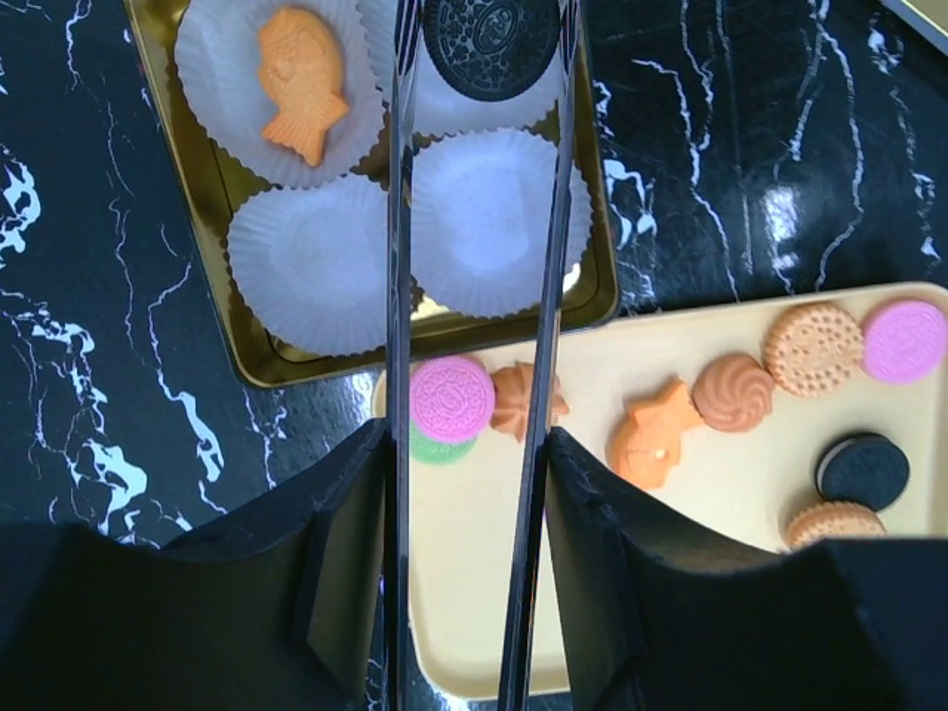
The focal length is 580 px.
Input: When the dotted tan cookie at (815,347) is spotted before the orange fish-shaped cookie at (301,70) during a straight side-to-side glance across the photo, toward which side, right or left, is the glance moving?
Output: Left
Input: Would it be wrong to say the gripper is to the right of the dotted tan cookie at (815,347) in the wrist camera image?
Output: Yes
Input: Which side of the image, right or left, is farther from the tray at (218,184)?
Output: Right
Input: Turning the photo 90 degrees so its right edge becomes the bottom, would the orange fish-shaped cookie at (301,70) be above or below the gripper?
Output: Above
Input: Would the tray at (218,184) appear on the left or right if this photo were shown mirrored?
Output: Right
